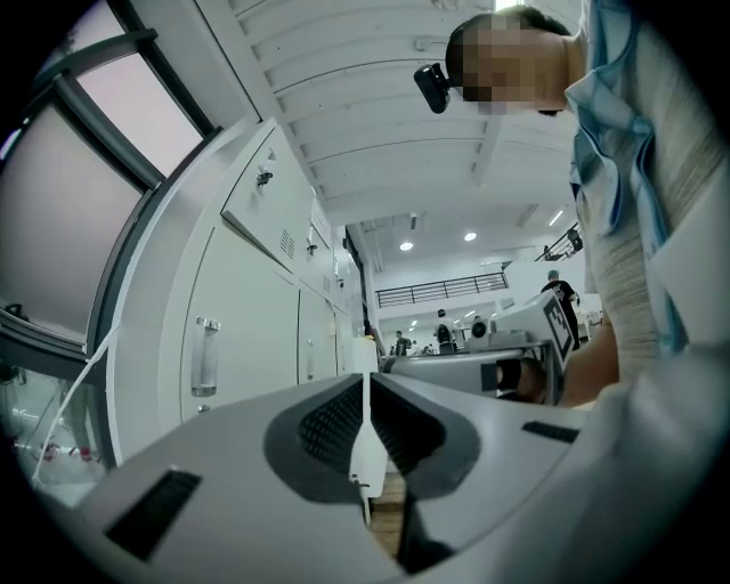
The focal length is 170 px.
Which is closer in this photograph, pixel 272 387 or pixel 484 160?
pixel 272 387

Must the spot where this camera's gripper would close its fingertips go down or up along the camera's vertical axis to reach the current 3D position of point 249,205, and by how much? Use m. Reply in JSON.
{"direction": "up", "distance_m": 0.233}

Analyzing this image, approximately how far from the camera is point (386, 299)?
21.399 feet

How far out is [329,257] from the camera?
798 millimetres

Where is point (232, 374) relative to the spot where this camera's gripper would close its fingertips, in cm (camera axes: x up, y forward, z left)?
(-7.8, 11.0, 22.0)

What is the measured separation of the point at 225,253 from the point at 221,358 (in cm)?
17.3

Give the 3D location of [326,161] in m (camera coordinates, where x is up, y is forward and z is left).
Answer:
(1.289, 1.425, 0.372)

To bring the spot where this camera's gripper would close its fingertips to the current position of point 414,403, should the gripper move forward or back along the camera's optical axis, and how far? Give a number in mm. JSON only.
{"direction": "back", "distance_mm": 43}

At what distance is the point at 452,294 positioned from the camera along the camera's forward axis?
20.568 feet

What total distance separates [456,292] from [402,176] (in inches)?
226.23

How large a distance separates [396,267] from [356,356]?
5987 mm

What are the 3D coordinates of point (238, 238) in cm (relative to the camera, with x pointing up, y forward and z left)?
(10.3, 27.9, 24.1)

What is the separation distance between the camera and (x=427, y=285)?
640.6cm

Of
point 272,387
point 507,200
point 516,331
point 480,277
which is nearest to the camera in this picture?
point 516,331

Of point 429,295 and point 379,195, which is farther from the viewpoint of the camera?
point 429,295

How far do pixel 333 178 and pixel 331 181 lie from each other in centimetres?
4.9

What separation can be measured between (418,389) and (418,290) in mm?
6649

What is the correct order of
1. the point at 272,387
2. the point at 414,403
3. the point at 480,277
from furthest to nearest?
the point at 480,277
the point at 272,387
the point at 414,403

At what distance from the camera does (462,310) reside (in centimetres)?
615.2

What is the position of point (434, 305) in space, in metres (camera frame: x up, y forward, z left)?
(-0.471, 6.274, -2.632)

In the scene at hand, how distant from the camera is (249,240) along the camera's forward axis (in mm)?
307

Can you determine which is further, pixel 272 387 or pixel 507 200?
pixel 507 200

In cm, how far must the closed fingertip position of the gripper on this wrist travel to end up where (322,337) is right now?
51.0

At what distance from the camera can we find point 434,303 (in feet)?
20.59

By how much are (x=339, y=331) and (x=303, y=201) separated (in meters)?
0.56

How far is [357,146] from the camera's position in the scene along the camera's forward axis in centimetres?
131.0

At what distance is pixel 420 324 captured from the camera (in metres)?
6.23
